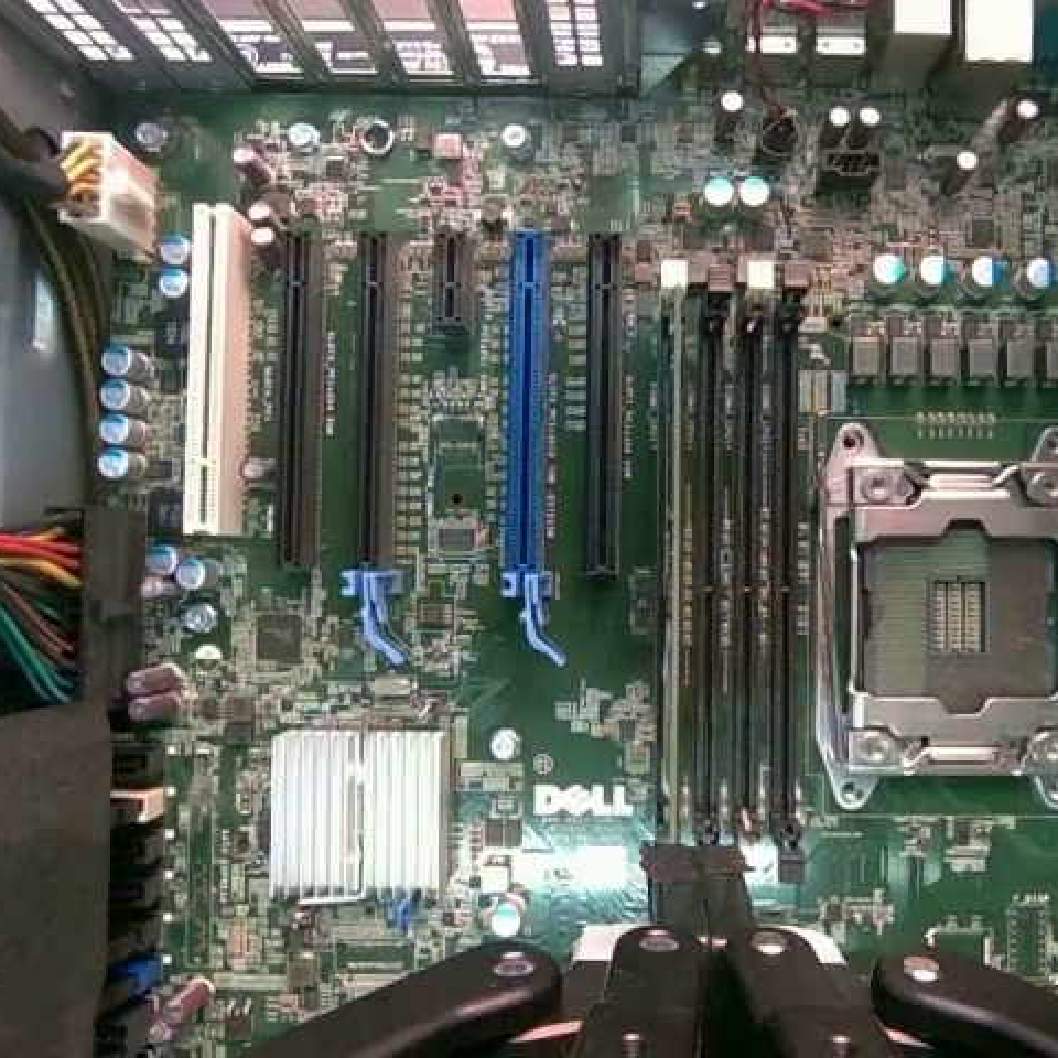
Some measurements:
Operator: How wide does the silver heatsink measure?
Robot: 45 millimeters.
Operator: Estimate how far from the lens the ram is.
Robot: 234 millimeters.
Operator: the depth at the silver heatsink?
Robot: 225 millimeters.
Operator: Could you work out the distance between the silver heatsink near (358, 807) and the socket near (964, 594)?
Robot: 171 millimeters.
